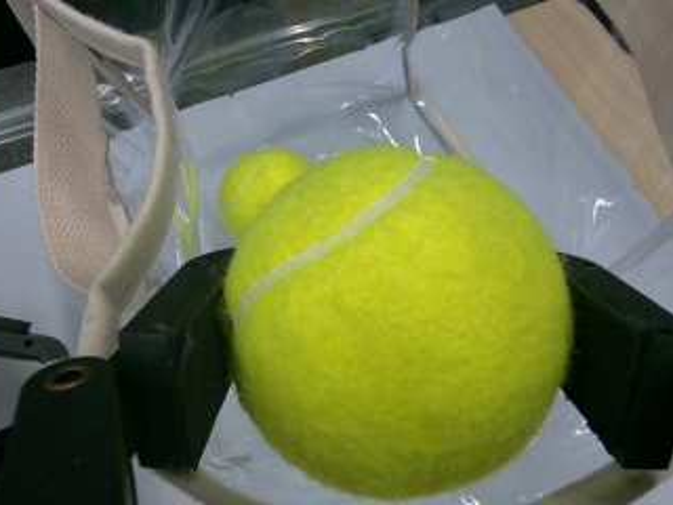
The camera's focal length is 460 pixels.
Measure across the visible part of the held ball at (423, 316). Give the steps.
True size ~ 5.9 cm
Edges: (233, 347), (569, 294)
Size in pixels = sqrt((569 - 233)**2 + (347 - 294)**2) = 340 px
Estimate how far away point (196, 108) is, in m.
0.355
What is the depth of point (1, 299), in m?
0.298
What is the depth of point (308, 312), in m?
0.069
